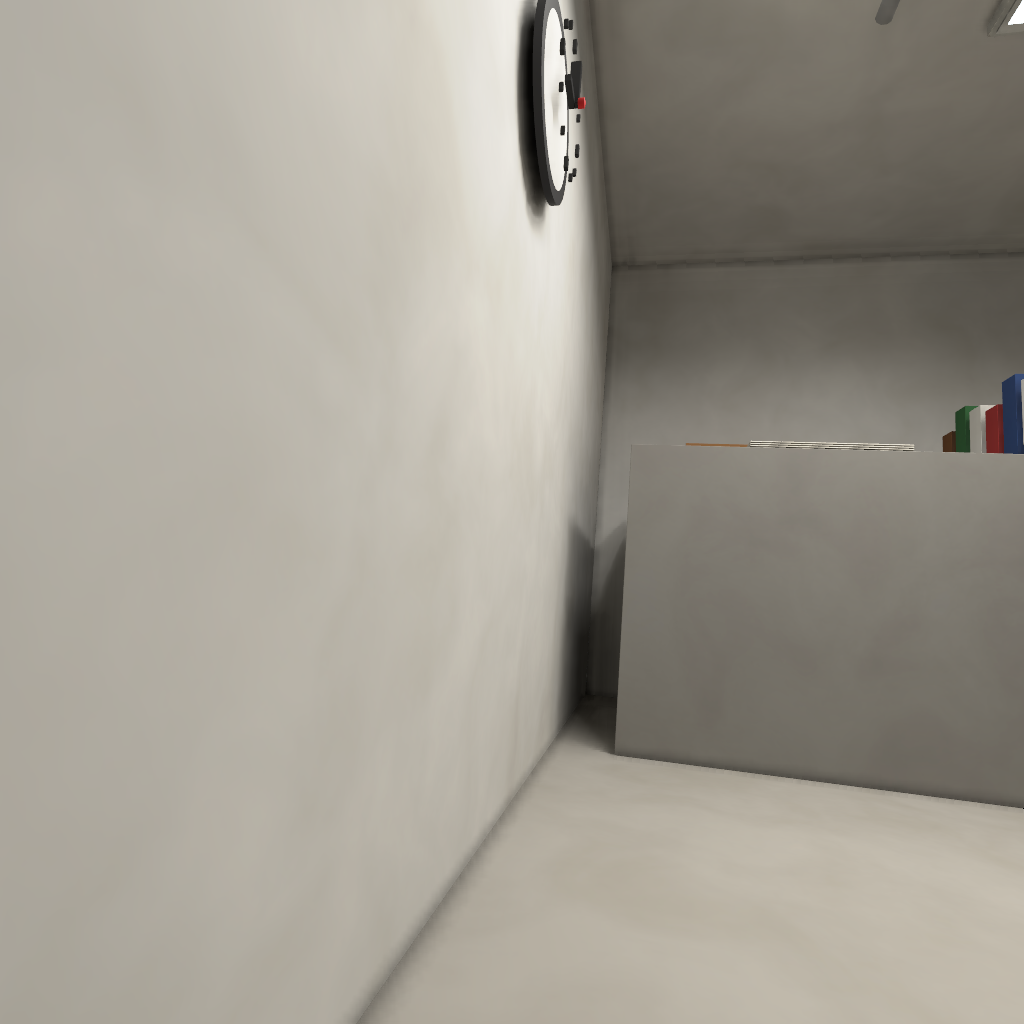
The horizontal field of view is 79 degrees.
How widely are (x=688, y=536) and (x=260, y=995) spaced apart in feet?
6.353

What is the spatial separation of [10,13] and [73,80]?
0.034 metres

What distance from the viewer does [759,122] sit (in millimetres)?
2777

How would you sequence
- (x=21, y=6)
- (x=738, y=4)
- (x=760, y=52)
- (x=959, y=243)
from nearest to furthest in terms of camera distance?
(x=21, y=6) → (x=738, y=4) → (x=760, y=52) → (x=959, y=243)

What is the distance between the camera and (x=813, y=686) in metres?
2.080

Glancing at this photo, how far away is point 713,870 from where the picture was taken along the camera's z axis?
4.093ft

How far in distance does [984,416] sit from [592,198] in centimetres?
193.2

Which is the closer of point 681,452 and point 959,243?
point 681,452

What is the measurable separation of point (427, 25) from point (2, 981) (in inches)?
38.55

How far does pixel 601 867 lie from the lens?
1218 mm

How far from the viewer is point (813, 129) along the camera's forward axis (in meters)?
2.791

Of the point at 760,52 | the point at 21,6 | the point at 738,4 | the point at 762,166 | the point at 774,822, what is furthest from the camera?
the point at 762,166

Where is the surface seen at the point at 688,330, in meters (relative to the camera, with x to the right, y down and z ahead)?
(1.095, -1.126, 3.860)

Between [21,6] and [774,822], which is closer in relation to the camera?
[21,6]

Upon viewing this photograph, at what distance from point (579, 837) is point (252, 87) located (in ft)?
4.638

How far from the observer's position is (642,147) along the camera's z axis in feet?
9.787

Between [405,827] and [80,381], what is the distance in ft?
2.365

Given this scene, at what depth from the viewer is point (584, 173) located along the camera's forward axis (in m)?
2.402

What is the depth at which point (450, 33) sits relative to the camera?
2.839ft

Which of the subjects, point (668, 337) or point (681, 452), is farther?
point (668, 337)

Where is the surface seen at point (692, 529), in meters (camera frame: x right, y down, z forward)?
(0.650, 0.063, 2.239)

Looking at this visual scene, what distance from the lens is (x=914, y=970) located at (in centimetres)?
93.7

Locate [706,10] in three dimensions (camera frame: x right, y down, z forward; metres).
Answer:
(0.714, -1.842, 2.285)
